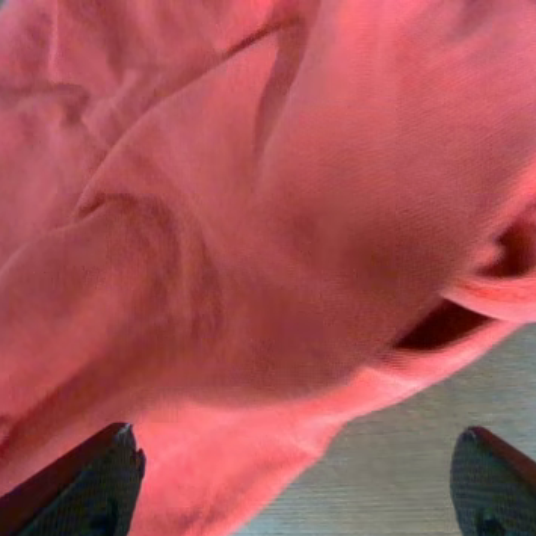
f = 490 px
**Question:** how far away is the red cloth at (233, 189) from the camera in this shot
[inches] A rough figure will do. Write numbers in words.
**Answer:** Six inches.

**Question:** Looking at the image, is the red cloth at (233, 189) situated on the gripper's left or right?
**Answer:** Left.

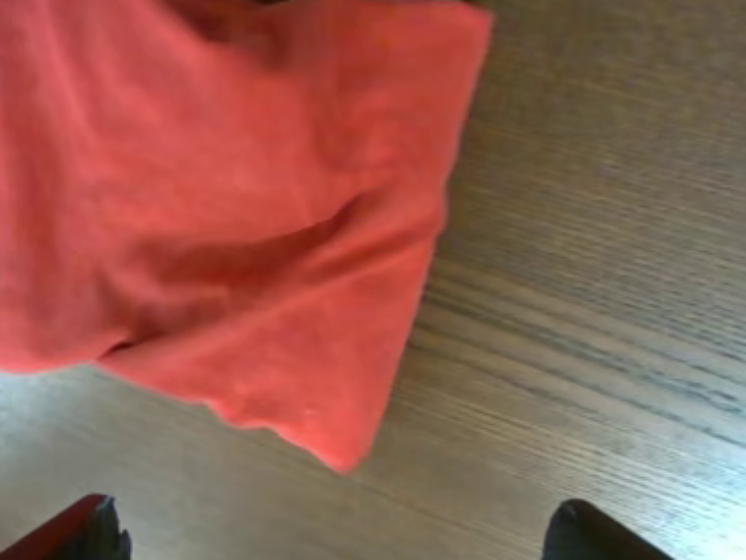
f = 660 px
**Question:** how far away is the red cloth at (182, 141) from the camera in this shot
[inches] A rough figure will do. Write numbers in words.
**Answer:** Eight inches.

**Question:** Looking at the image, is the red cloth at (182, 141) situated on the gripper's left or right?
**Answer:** Left.

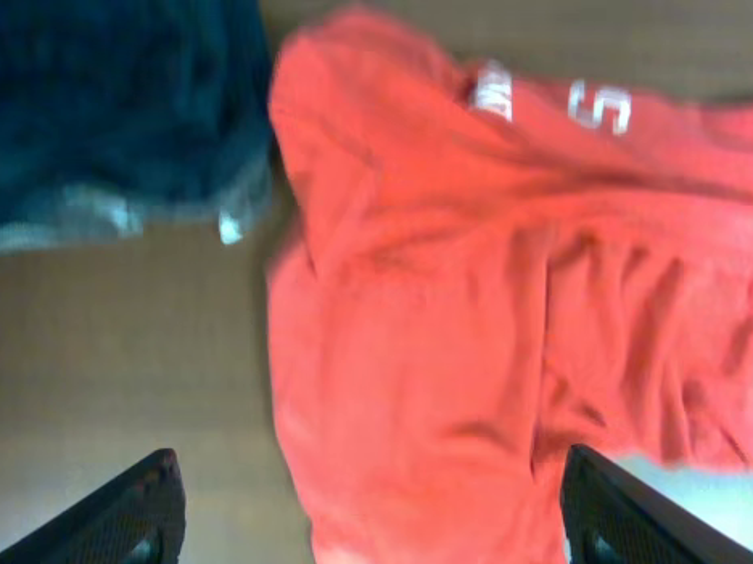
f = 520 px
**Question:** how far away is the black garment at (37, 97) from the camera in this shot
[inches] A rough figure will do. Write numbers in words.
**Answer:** Thirteen inches.

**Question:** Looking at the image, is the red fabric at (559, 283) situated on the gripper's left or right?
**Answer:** Right.

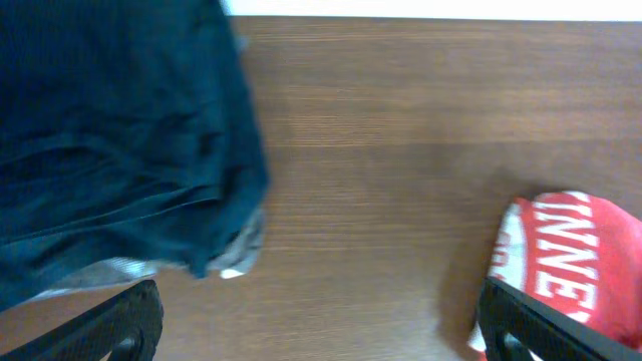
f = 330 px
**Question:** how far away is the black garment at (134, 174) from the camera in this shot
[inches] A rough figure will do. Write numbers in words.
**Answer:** Nine inches.

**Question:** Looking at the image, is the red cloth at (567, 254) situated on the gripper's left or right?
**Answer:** Right.

